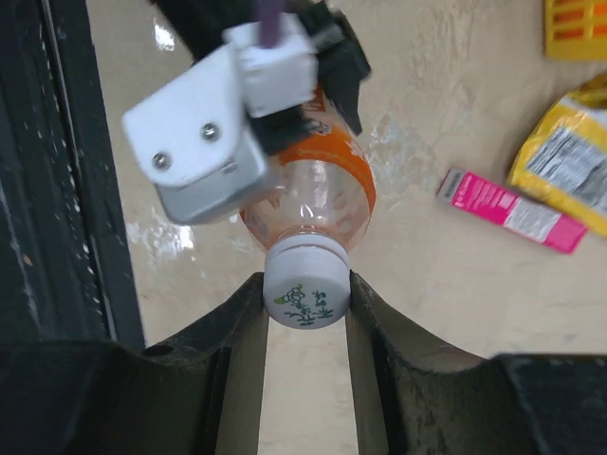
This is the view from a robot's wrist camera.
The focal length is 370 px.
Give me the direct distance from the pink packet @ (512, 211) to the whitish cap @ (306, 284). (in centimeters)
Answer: They're about 33.3 cm apart.
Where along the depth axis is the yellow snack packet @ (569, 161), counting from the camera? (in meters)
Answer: Somewhere near 0.367 m.
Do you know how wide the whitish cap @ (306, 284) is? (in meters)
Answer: That'd be about 0.028 m.
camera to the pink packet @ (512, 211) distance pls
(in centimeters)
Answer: Approximately 37.7 cm.
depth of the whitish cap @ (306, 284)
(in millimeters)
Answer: Approximately 119 mm.
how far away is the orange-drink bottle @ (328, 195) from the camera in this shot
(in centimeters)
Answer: 14.2 cm.
